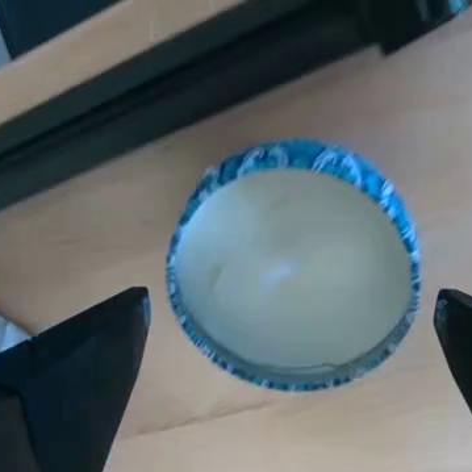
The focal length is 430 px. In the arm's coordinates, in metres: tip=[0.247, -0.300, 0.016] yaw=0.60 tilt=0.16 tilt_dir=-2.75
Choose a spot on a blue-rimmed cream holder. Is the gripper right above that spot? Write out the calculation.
Blue-rimmed cream holder: at (292, 268)
Where the gripper would land: (298, 307)
Error right in the picture ≈ -0.002 m
Error up in the picture ≈ 0.011 m
Picture right, in the arm's axes = (cos(yaw), sin(yaw)) = (cos(0.60), sin(0.60)) = (0.825, 0.565)
Picture up, in the arm's axes = (-sin(yaw), cos(yaw)) = (-0.565, 0.825)
Move = error right * picture right + error up * picture up = -0.002 * (0.825, 0.565) + 0.011 * (-0.565, 0.825) = (-0.008, 0.008) m
Target = tip + move = (0.247, -0.300) + (-0.008, 0.008) = (0.239, -0.292) m
Distance to move = sqrt((-0.008)^2 + 0.008^2) = 0.011 m
Lined up (within 0.02 m)? 0.011 < 0.02, so yes
